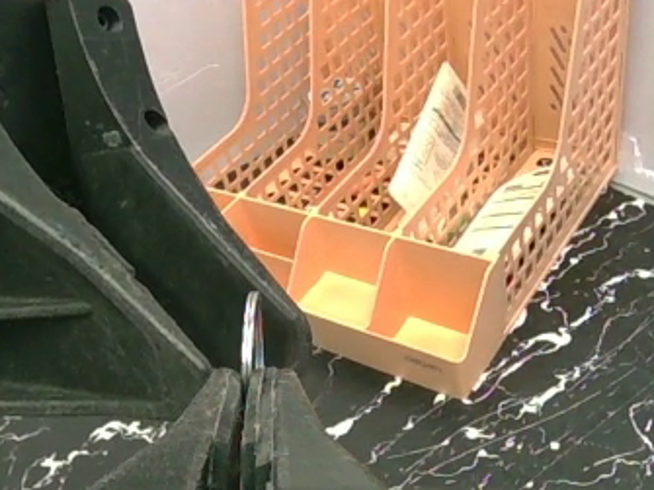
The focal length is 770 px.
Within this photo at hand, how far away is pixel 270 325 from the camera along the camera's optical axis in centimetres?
17.4

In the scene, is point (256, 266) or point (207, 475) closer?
point (207, 475)

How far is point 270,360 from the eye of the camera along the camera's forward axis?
0.17 meters

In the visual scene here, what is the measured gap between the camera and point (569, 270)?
2.150 feet

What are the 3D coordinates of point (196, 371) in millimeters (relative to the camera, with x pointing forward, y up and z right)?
(151, -25, -26)

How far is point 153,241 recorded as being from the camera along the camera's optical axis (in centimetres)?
19.1

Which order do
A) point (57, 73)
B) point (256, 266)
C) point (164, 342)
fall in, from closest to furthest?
point (164, 342), point (256, 266), point (57, 73)

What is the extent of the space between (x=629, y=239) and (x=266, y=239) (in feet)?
1.03

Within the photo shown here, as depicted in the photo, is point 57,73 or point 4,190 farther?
point 57,73

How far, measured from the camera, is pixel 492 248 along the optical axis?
0.62 metres

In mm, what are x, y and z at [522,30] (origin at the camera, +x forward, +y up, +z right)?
(695, 188, 171)

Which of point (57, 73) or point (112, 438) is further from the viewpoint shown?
point (112, 438)

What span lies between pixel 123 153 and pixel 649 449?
0.44 metres

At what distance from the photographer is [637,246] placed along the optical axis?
2.173 ft

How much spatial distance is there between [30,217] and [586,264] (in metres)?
0.57

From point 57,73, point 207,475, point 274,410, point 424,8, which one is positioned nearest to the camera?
point 207,475

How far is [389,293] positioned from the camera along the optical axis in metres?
0.60

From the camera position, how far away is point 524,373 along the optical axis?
0.58 metres

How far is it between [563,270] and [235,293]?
52.7 cm

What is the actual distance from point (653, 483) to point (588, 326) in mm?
143

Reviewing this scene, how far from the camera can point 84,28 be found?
202 mm

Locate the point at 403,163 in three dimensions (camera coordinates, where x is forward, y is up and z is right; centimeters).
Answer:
(68.8, 7.1, 6.7)

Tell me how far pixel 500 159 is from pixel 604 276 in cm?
15.1
